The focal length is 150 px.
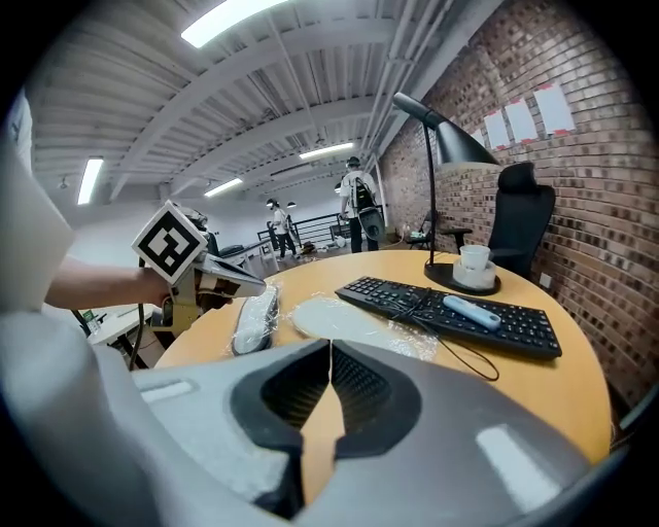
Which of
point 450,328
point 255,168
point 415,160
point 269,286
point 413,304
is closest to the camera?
point 450,328

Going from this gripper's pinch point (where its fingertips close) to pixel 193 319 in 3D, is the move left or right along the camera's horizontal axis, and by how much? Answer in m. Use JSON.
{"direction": "left", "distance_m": 0.197}

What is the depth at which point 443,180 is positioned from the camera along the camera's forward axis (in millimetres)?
1695

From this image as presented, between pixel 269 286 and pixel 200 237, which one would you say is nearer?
pixel 200 237

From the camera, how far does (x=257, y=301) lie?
0.40 meters

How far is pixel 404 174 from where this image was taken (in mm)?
2865

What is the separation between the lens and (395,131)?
8.250 ft

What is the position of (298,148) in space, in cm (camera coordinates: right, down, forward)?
(-88.7, -306.5, 358.2)

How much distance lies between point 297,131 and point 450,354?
3.45m

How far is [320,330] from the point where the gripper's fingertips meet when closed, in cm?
17.7

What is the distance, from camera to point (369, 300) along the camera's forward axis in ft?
1.06

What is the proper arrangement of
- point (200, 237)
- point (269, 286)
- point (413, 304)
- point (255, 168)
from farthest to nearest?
point (255, 168), point (269, 286), point (413, 304), point (200, 237)

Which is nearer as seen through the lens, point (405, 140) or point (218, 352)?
point (218, 352)

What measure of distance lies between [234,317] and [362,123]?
4.22m

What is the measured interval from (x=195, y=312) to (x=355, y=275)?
460 mm

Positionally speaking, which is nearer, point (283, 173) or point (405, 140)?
point (405, 140)

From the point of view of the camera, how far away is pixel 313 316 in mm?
312

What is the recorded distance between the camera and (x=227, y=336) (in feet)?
1.09

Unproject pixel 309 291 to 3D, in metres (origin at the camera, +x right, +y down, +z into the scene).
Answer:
(-0.070, 0.093, 0.489)

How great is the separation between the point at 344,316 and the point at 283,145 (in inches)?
172.04

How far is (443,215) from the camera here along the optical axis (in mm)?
1913

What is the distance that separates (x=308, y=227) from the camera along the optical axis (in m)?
4.78

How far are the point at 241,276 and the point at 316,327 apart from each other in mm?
161

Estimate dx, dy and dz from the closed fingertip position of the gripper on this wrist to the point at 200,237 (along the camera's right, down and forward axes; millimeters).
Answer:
(-147, -83, 43)

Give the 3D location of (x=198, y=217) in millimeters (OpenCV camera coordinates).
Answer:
(-1068, -362, 1000)

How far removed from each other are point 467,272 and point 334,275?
423mm

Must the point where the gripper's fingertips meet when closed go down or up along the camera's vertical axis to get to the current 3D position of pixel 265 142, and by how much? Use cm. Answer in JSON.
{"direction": "up", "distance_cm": 234.8}
